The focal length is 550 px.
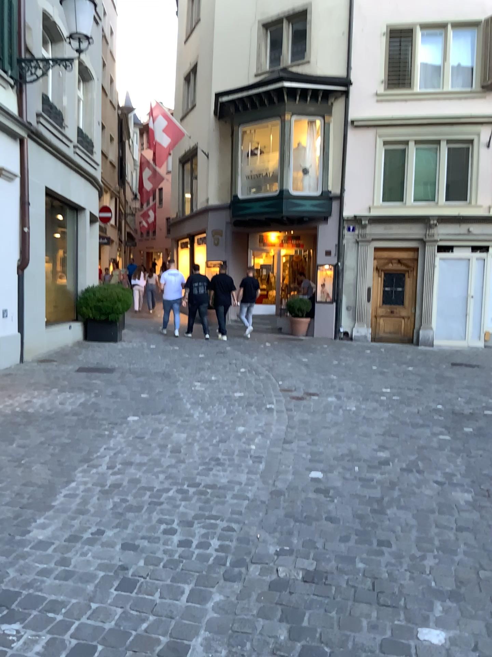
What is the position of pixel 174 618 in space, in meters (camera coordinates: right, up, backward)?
(-0.27, -1.12, -2.07)

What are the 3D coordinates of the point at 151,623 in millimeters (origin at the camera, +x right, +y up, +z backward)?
(-347, -1118, -2031)

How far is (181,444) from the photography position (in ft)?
13.7

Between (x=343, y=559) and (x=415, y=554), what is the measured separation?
0.35 meters

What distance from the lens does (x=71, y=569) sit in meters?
2.37

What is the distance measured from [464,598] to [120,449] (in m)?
2.51

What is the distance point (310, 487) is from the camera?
3.38 meters

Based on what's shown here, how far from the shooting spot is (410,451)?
408 cm

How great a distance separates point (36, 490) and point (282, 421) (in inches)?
93.3

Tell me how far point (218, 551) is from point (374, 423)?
8.73ft

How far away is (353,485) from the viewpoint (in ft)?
11.2

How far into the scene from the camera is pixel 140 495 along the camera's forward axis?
3.17m

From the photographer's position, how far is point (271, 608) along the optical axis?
7.05ft

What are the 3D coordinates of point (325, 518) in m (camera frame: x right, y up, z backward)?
(0.43, -1.06, -2.94)

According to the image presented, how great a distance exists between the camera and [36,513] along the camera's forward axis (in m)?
2.89

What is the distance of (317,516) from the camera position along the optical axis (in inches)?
117
